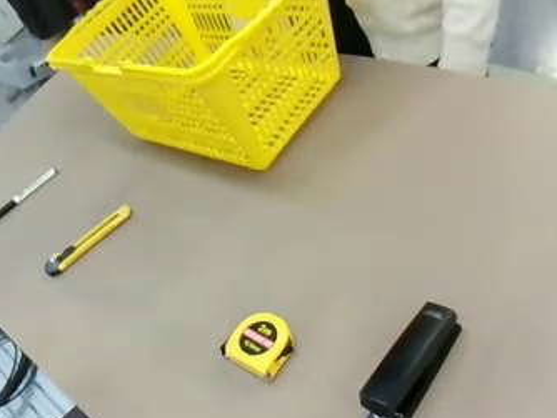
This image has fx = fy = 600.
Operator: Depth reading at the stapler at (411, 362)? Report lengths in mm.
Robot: That's 469 mm.
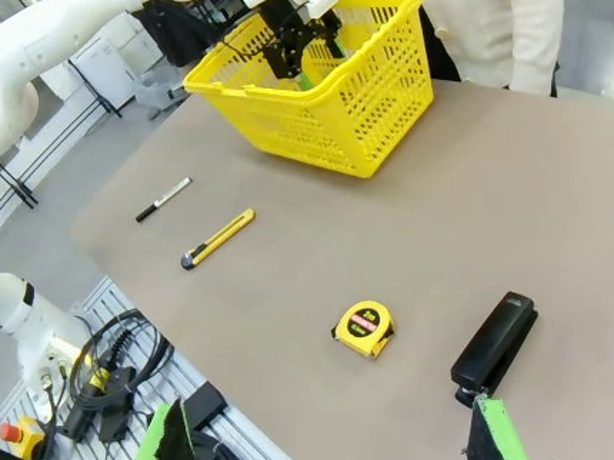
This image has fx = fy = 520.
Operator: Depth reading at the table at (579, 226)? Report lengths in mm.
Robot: That's 532 mm.
